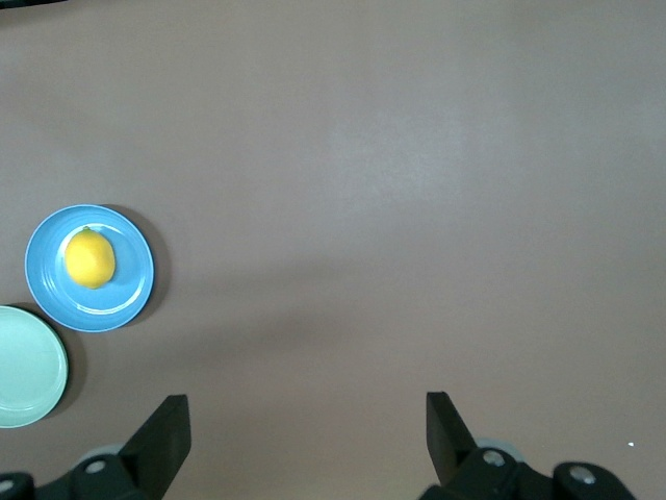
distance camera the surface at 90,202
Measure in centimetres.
62.4 centimetres
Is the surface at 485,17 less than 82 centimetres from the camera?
yes
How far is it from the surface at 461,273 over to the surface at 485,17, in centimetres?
38.0 centimetres
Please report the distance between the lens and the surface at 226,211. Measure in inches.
24.5 inches
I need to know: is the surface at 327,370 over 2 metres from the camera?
no
